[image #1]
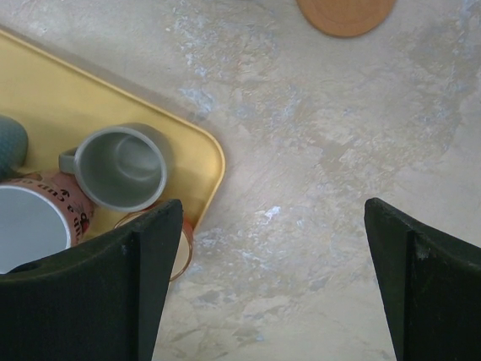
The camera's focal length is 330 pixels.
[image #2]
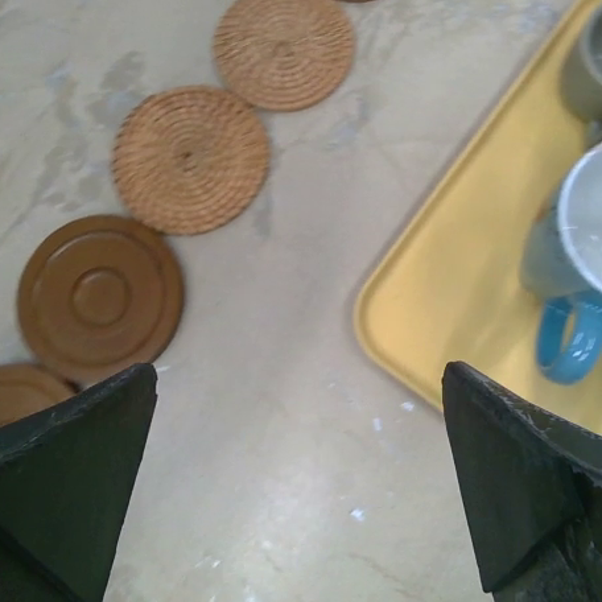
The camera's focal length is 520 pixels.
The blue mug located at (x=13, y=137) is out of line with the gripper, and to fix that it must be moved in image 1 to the right.
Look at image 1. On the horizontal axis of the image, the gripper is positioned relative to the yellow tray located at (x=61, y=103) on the right.
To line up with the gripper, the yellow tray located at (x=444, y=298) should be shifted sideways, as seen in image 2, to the left.
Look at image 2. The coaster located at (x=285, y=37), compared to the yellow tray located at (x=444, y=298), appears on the left side in the image.
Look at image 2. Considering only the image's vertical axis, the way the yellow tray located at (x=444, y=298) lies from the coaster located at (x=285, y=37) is down.
